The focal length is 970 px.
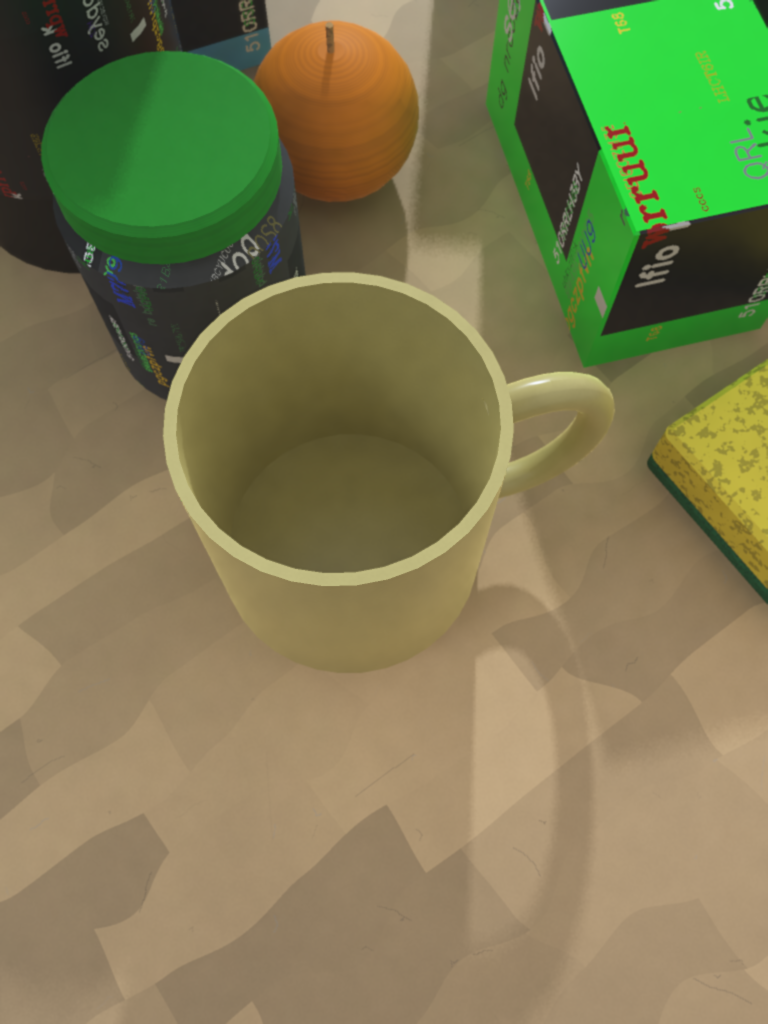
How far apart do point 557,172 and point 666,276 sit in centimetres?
5.5

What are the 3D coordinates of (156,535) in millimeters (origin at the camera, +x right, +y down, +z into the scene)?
(-74, 8, 315)

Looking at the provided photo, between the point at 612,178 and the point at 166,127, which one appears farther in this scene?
the point at 612,178

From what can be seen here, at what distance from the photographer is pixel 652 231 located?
270 millimetres

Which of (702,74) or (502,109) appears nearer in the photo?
(702,74)

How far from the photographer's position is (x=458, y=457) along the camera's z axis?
0.294 meters

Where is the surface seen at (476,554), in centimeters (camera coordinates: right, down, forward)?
(2.4, 1.1, 25.4)

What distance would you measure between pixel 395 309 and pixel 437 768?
0.134 m

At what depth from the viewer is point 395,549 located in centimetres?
30.9

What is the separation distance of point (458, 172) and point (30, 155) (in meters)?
0.156

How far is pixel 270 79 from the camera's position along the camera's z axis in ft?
1.059

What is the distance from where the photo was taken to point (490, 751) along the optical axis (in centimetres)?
29.0

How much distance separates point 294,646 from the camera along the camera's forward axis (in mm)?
278

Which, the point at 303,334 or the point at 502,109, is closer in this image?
the point at 303,334

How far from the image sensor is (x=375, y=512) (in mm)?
313

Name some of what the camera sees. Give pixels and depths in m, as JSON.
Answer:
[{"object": "jar", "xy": [170, 200], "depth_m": 0.247}]

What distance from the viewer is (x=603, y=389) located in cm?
25.5

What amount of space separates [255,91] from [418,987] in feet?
0.810
